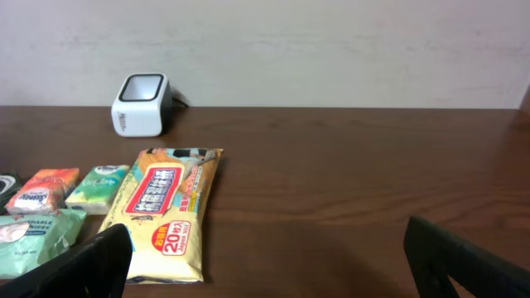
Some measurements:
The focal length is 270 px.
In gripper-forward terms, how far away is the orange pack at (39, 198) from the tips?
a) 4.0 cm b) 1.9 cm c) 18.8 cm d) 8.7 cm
c
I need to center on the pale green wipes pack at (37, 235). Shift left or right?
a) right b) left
b
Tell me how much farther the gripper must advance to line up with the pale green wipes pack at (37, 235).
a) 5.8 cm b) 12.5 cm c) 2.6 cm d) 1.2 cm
b
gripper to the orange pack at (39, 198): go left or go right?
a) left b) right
a
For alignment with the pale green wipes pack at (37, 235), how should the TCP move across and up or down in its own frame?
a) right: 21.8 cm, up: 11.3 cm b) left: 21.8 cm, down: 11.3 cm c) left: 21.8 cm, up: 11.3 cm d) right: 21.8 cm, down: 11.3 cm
b
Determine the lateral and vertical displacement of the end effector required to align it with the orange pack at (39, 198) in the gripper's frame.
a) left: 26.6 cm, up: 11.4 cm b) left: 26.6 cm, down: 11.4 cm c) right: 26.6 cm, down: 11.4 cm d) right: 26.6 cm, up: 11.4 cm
b
